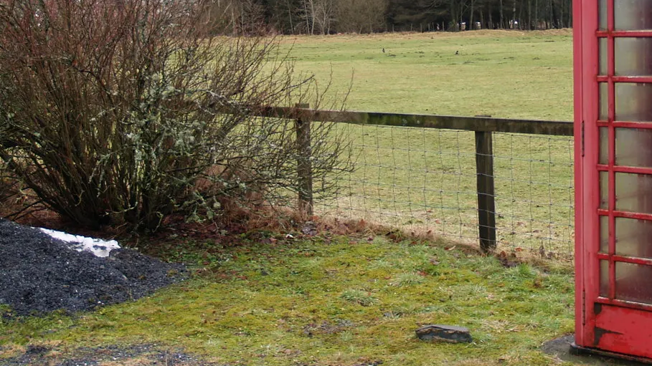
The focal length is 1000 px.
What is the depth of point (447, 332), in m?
5.41
